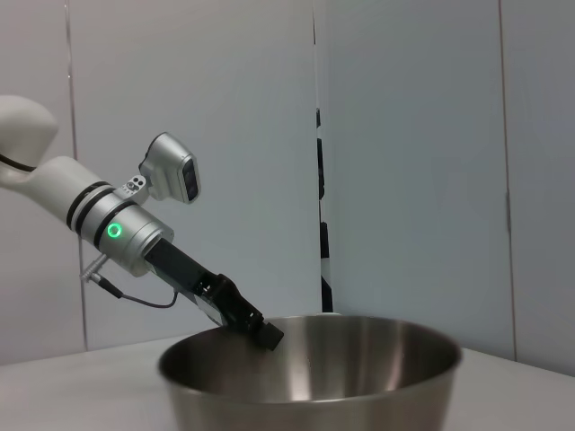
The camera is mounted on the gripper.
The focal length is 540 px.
sensor-to-point at x=182, y=301 distance	0.863 m
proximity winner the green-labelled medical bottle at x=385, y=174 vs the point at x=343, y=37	not visible
depth of the bowl at x=314, y=378	0.498 m
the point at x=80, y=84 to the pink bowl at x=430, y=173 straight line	not in this picture
